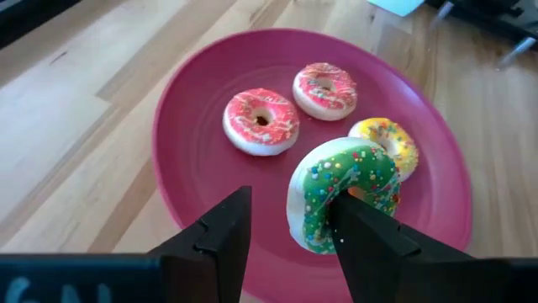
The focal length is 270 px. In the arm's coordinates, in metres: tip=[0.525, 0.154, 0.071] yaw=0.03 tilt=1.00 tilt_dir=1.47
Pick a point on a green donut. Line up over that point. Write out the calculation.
Green donut: at (319, 188)
Where the gripper would land: (296, 201)
Error right in the picture ≈ 0.004 m
Error up in the picture ≈ -0.003 m
Picture right, in the arm's axes = (cos(yaw), sin(yaw)) = (cos(0.03), sin(0.03)) = (1.000, 0.030)
Picture up, in the arm's axes = (-sin(yaw), cos(yaw)) = (-0.030, 1.000)
Move = error right * picture right + error up * picture up = 0.004 * (1.000, 0.030) + (-0.003) * (-0.030, 1.000) = (0.004, -0.003) m
Goal = tip + move = (0.525, 0.154) + (0.004, -0.003) = (0.529, 0.151) m
Distance to move = sqrt(0.004^2 + (-0.003)^2) = 0.005 m
Lined up before the move (within 0.02 m)? 0.005 < 0.02, so yes
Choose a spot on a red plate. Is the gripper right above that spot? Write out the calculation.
Red plate: at (193, 160)
Where the gripper would land: (296, 201)
Error right in the picture ≈ -0.049 m
Error up in the picture ≈ 0.044 m
Picture right, in the arm's axes = (cos(yaw), sin(yaw)) = (cos(0.03), sin(0.03)) = (1.000, 0.030)
Picture up, in the arm's axes = (-sin(yaw), cos(yaw)) = (-0.030, 1.000)
Move = error right * picture right + error up * picture up = -0.049 * (1.000, 0.030) + 0.044 * (-0.030, 1.000) = (-0.050, 0.043) m
Goal = tip + move = (0.525, 0.154) + (-0.050, 0.043) = (0.475, 0.197) m
Distance to move = sqrt((-0.050)^2 + 0.043^2) = 0.066 m
Lined up (within 0.02 m)? 0.066 >= 0.02, so no
